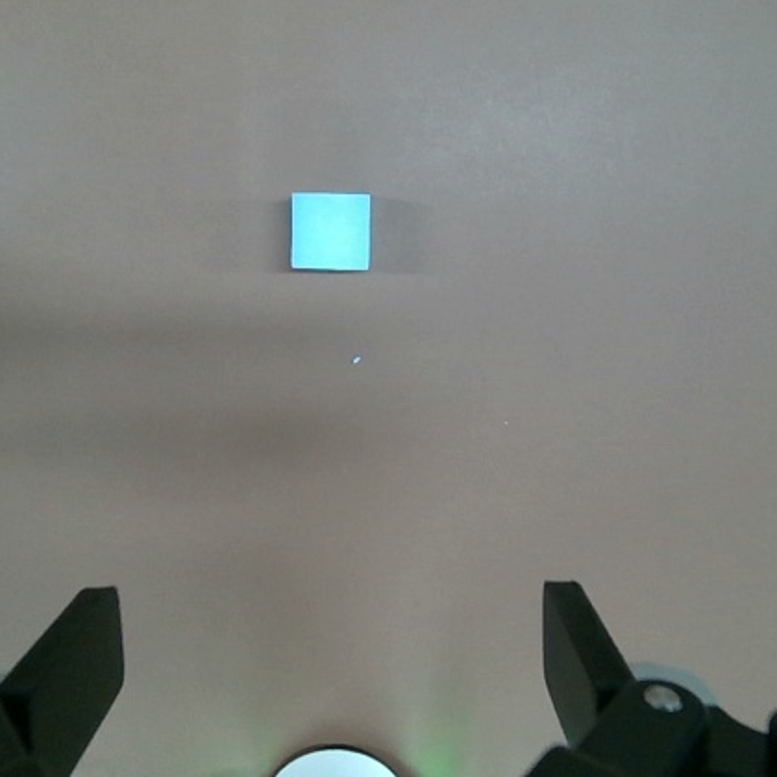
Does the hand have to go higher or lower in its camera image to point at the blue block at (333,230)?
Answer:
up
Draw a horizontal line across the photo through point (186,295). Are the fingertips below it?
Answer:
yes
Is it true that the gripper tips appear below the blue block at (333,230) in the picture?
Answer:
yes
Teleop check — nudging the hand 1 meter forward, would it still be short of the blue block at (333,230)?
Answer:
no
